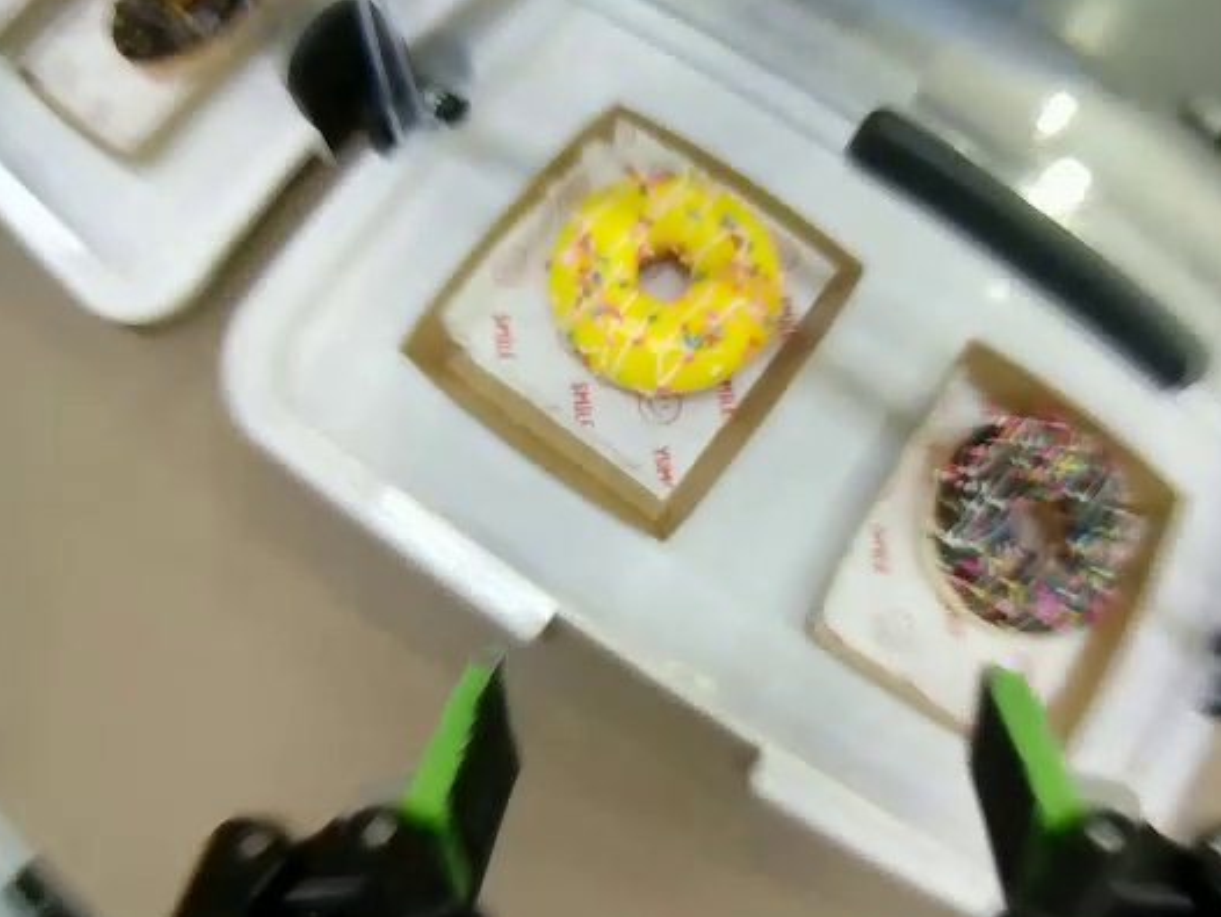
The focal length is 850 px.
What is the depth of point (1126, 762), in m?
0.327
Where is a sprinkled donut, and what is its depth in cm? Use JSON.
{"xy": [1031, 532], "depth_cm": 32.8}
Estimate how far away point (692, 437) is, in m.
0.348
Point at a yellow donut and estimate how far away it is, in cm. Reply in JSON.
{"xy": [651, 344], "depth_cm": 31.9}
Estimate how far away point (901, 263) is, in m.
0.369
